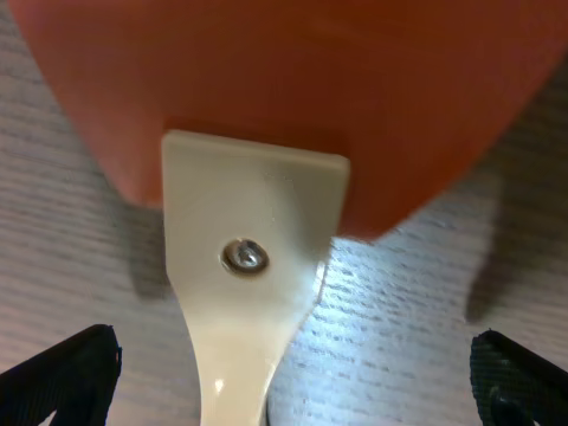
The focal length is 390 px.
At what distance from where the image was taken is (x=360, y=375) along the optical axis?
0.374 feet

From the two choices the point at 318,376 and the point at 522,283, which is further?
the point at 318,376

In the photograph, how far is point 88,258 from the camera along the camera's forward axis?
104 millimetres

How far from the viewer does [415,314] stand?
0.101m

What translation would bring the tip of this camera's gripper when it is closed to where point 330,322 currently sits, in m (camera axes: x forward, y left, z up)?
(0.010, -0.011, 0.004)

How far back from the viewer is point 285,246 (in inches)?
2.99

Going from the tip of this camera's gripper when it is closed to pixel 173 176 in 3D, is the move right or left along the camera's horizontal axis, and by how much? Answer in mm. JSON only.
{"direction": "left", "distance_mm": 22}

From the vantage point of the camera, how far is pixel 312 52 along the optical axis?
6.2cm

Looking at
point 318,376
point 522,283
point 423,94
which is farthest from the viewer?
point 318,376

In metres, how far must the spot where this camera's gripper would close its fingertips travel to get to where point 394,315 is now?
0.029

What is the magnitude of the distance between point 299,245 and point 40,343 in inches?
3.93

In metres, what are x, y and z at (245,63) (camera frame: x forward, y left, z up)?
(0.063, 0.006, 0.025)

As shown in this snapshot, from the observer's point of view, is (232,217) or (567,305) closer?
(232,217)

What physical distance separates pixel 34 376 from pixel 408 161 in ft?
0.251

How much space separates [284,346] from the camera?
0.294 feet

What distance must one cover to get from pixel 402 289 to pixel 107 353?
2.92 inches

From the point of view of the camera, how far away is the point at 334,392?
119 millimetres

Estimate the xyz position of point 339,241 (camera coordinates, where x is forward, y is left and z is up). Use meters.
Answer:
(0.093, -0.013, -0.007)

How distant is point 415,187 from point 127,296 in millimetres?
84

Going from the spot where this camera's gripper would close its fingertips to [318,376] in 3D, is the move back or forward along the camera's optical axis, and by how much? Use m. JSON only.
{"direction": "forward", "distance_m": 0.021}

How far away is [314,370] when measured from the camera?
0.115 meters

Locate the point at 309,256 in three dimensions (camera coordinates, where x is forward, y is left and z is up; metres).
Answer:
(0.076, -0.005, -0.009)

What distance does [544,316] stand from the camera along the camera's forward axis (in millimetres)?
97

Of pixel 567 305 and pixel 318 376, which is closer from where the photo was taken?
pixel 567 305

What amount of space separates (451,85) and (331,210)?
2.9 centimetres

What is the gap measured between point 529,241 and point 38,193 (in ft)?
0.390

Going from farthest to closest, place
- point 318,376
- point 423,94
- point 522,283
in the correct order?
point 318,376
point 522,283
point 423,94
